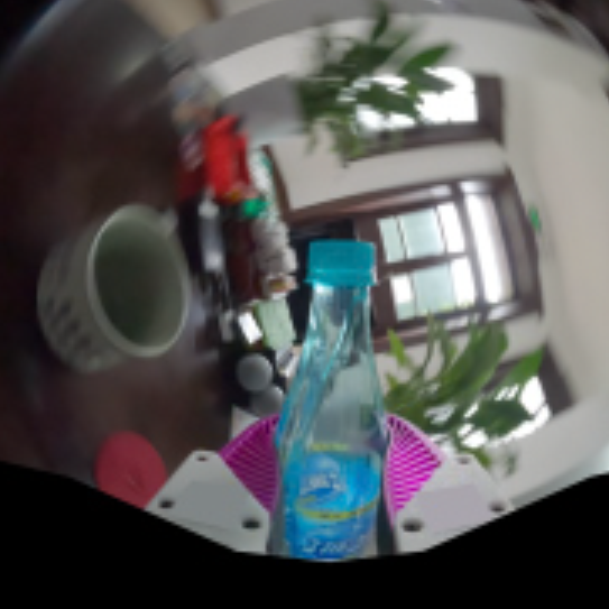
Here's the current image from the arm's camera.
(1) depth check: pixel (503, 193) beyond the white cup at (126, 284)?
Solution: yes
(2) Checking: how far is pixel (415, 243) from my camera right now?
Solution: approximately 3.32 meters
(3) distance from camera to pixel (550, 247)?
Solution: approximately 2.61 meters
